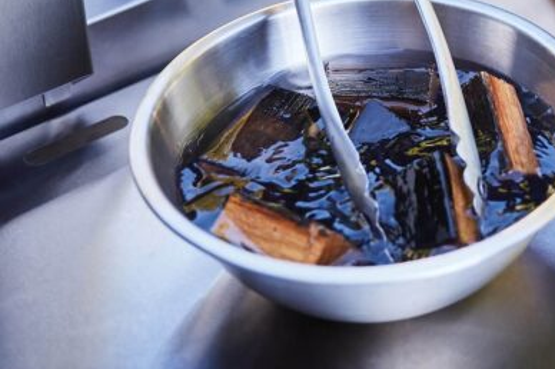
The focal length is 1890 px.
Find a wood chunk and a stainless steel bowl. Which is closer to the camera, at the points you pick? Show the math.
Wood chunk: pixel (278, 233), depth ≈ 96.9 cm
Stainless steel bowl: pixel (358, 42), depth ≈ 110.1 cm
Compare the depths: 96.9 < 110.1
Answer: wood chunk
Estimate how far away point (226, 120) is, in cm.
106.2
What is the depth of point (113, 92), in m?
1.198
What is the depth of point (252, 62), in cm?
108.3
